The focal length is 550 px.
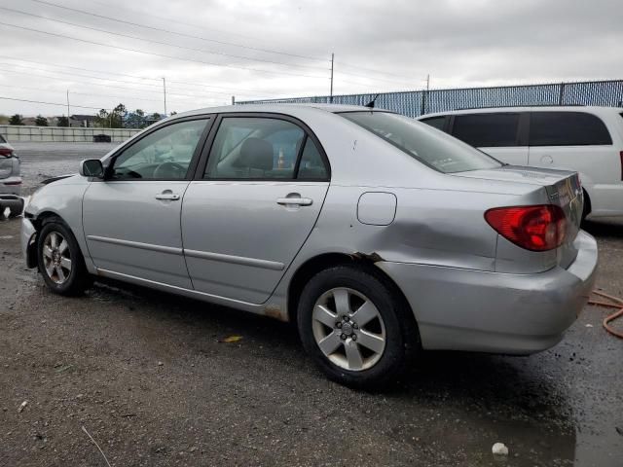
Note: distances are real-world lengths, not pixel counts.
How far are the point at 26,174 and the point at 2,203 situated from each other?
827 cm

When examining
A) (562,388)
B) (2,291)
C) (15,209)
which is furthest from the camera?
(15,209)

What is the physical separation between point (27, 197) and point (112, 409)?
919 centimetres

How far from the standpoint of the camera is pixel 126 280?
4.19 metres

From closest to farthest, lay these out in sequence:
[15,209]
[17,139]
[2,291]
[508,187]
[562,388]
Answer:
[508,187] → [562,388] → [2,291] → [15,209] → [17,139]

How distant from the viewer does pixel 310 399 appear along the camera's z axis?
2914mm

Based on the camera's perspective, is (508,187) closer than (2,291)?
Yes

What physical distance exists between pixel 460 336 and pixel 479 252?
427 millimetres

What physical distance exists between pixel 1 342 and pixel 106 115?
7645 centimetres

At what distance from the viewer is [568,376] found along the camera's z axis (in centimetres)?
321

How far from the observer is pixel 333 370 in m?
3.03

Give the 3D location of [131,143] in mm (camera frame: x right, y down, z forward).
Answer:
(-1372, -688, 4176)

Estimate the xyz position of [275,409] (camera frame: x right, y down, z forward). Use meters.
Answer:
(-0.18, 0.91, 2.82)

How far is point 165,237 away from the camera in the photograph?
372 cm

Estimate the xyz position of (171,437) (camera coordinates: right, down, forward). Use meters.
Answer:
(-0.65, 0.95, 2.55)

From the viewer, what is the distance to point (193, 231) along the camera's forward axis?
3.54 m

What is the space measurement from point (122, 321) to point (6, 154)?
573 cm

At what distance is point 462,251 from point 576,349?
5.28 ft

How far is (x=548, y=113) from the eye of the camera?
7.46m

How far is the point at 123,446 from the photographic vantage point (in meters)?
2.48

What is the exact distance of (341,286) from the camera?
2.91 m

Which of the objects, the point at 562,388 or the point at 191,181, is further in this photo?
the point at 191,181

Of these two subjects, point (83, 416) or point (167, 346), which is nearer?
point (83, 416)
